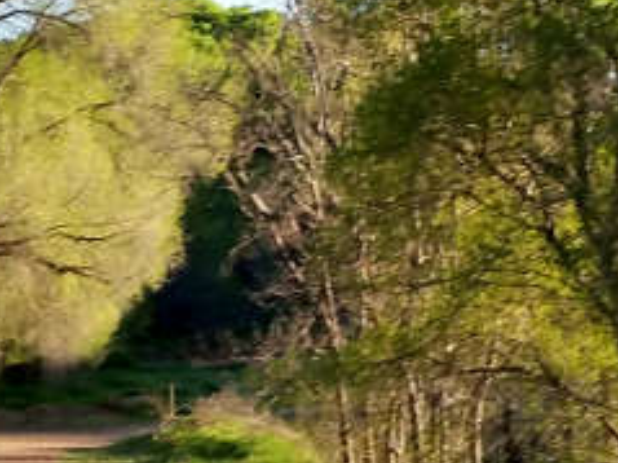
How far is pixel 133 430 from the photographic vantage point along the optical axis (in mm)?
38814

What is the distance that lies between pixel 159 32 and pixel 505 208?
2272 cm

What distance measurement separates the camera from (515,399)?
18.9 meters

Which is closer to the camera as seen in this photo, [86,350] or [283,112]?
[283,112]

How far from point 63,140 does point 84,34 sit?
2644 millimetres

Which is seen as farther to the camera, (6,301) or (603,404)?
(6,301)

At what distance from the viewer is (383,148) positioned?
52.3 ft

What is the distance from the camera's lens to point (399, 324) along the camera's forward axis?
17.5 meters

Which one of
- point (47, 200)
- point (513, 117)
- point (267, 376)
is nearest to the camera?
point (513, 117)

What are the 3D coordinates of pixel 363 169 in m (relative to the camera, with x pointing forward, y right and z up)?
(16.22, 0.55, 0.64)

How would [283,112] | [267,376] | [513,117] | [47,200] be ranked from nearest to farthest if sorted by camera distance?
1. [513,117]
2. [267,376]
3. [283,112]
4. [47,200]

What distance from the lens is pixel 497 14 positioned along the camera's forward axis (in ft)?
52.7

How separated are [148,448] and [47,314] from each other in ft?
30.0

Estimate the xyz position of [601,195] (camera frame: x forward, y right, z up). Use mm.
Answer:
(15649, 2826, 363)

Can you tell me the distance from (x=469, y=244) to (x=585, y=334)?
1.64 metres

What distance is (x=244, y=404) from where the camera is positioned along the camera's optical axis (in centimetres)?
3000

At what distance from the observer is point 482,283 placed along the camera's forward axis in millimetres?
16366

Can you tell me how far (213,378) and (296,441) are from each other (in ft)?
93.5

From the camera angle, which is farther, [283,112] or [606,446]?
[283,112]

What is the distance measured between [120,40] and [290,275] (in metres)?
13.6

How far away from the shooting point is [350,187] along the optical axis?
1637 centimetres

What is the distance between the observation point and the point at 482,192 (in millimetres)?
16604

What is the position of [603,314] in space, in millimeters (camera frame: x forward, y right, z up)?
(16228, 2941, -821)
